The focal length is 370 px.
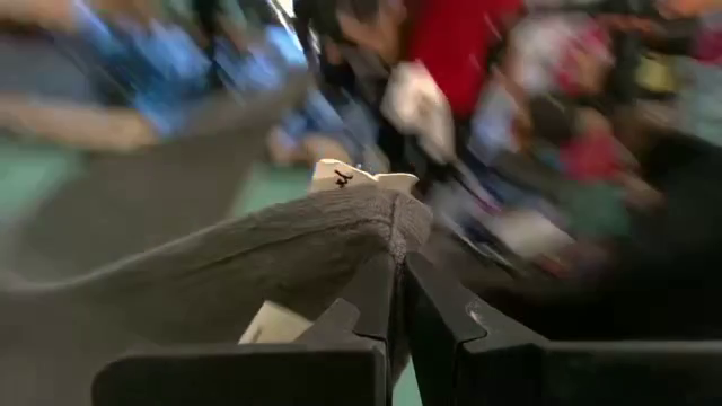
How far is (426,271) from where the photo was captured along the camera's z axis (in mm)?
90

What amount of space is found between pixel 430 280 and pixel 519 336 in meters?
0.028

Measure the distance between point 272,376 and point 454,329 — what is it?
36 millimetres

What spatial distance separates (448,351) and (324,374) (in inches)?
1.32

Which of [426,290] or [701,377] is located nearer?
[701,377]

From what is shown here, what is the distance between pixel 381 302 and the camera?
7.2 cm

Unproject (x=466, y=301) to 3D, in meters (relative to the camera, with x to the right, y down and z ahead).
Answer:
(0.021, 0.019, 0.073)

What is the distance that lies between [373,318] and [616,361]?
0.128 feet

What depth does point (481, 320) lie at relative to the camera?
6.5cm

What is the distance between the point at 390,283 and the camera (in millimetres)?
83

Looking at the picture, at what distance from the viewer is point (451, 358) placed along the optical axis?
6.1 cm

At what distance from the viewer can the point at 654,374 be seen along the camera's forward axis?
36 millimetres

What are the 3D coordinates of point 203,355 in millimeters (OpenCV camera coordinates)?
(-16, 15, 35)

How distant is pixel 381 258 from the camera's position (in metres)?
0.099

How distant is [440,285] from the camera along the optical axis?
0.266ft

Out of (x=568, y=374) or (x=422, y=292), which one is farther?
(x=422, y=292)
